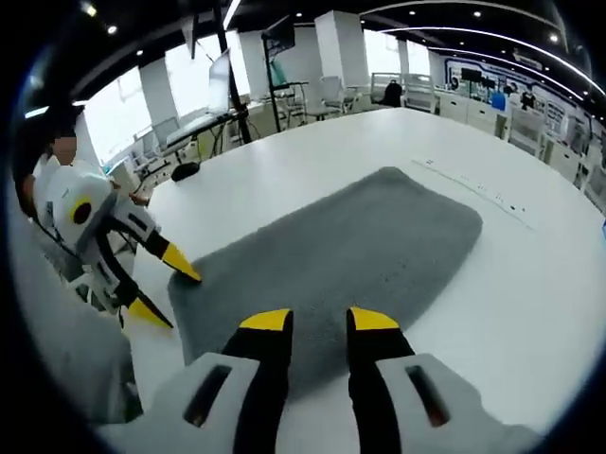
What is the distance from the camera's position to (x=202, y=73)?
281.2 centimetres

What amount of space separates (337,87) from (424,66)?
4.086 metres

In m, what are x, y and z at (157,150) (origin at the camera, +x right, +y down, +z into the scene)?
(-2.873, -1.298, 2.723)

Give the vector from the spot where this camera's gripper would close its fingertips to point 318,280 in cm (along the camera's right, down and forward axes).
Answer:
(-0.6, 0.4, 6.5)

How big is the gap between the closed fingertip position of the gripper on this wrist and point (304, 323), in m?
0.048

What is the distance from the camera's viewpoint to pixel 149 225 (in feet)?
0.509

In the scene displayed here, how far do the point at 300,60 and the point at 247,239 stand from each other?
4948 millimetres

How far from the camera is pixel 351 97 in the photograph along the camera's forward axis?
3.010 meters

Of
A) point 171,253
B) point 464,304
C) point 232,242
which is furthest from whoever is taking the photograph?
point 232,242

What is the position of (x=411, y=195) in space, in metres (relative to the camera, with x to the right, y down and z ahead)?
(0.147, -0.038, 0.272)

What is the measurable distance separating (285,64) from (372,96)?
250.8 centimetres

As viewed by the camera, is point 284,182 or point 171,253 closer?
point 171,253

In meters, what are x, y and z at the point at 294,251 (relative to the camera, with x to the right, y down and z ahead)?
(-0.021, 0.035, 0.229)

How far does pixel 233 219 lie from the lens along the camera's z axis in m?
0.295

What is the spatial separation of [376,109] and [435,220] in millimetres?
2639

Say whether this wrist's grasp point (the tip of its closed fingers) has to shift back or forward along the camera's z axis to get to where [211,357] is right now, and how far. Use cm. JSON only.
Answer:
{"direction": "back", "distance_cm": 7.7}

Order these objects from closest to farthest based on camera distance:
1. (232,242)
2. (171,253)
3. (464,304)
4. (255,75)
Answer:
(464,304), (171,253), (232,242), (255,75)

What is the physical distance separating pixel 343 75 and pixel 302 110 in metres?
1.678

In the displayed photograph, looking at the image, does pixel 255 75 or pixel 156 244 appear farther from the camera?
pixel 255 75

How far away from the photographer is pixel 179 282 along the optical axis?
0.201 m

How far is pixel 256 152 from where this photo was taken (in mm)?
524

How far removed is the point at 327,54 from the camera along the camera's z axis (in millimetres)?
3169

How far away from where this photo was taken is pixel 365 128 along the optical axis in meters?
0.583

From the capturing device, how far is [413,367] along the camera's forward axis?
0.163 ft

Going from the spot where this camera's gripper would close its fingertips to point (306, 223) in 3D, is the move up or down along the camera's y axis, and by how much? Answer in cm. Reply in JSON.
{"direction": "up", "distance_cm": 5.2}

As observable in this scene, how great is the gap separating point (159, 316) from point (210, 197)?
0.271 metres
